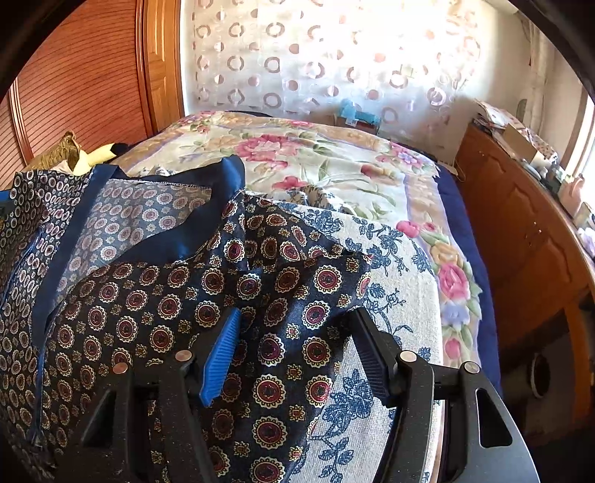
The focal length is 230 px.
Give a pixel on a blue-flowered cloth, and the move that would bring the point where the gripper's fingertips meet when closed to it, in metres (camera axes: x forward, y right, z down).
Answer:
(379, 268), offset (0.043, 0.062, -0.025)

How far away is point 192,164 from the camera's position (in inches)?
28.94

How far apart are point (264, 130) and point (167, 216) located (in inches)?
36.91

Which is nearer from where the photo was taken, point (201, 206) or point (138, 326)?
point (138, 326)

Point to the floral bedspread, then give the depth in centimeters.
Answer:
(335, 167), 78.2 centimeters

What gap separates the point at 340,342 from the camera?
0.104 m

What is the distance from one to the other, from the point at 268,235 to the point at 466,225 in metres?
0.831

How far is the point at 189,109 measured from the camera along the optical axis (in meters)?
1.703

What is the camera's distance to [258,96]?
60.19 inches

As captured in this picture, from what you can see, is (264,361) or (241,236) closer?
(264,361)

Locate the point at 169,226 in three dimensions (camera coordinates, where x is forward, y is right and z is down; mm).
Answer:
(174, -106, -22)

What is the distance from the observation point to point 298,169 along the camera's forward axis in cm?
74.7

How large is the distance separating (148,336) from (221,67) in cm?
205.4

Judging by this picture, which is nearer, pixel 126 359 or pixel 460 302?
pixel 126 359

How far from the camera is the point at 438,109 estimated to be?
3.983 feet

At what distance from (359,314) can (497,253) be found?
4.279ft

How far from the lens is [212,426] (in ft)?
0.277

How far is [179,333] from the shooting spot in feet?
0.381

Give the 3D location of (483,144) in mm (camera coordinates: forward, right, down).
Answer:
(1054, 1241, -720)

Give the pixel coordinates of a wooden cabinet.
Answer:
(521,230)
